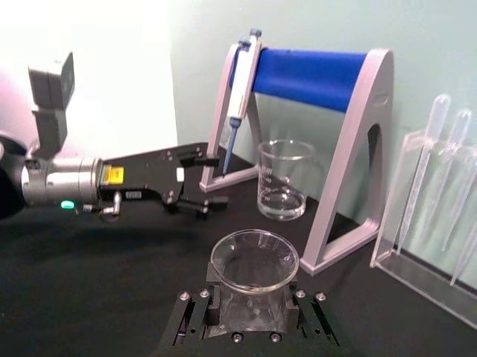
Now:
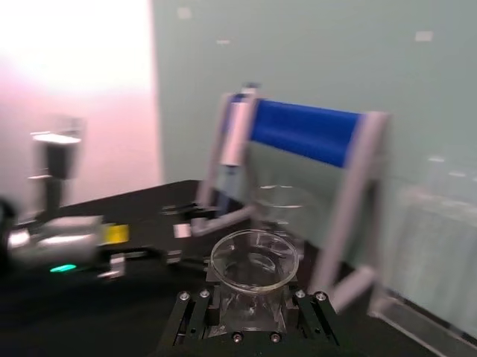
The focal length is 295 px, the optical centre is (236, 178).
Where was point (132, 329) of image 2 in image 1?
[135, 267]
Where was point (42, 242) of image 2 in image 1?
[43, 178]
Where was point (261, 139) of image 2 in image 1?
[266, 90]
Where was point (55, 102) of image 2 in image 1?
hidden
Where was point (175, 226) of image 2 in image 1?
[173, 170]
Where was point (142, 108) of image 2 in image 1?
[155, 68]
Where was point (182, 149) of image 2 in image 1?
[194, 110]
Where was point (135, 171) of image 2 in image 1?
[149, 133]
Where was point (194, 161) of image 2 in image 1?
[205, 121]
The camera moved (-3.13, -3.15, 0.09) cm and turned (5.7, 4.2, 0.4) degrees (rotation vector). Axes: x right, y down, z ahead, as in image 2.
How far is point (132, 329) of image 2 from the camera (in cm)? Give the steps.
Same point in image 1: (135, 267)
Lens distortion: small
Without the rotation = (135, 267) rotated by (-5.7, -4.2, -0.4) degrees = (107, 304)
Parallax in x = 107 − 132 = -25 px
Pixels from centre = 107 − 236 = -129 px
Depth = (focal length × move right − pixels from centre × move ahead) ÷ parallax = (295 × (-3.13) − (-129) × 0.09) ÷ (-25) = (-923.35 − (-11.61)) ÷ (-25) = -911.74 ÷ (-25) = 36.5 cm
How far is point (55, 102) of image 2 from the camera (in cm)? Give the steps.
Same point in image 1: hidden, so can't triangulate
Estimated depth ≈ 86.3 cm
